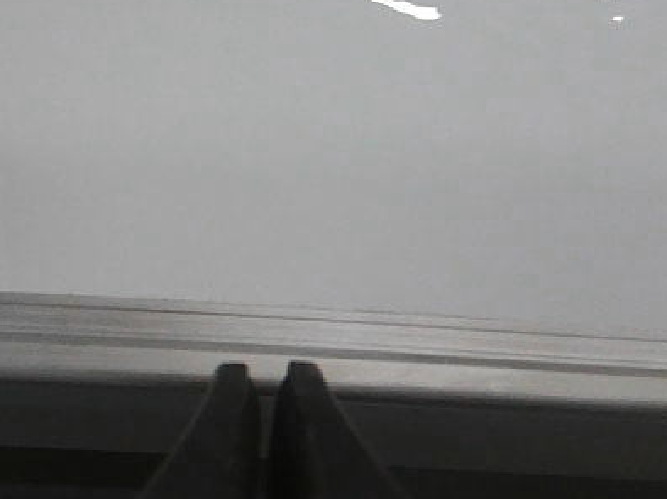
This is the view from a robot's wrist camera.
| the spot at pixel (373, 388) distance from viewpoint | 200 mm |
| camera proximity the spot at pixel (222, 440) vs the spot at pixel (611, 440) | the spot at pixel (222, 440) |
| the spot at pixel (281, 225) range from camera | 203 mm |
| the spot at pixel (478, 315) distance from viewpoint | 207 mm |
